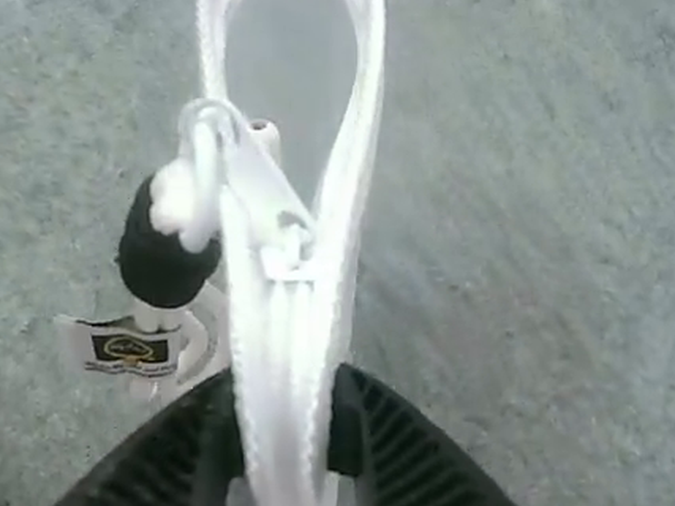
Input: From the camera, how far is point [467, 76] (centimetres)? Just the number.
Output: 35.2
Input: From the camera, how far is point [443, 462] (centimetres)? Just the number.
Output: 10.5
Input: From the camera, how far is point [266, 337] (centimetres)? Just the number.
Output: 12.4
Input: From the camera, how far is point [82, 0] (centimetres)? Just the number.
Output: 33.0
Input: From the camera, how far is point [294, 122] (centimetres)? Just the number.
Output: 33.5
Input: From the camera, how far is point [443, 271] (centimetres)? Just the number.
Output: 32.8
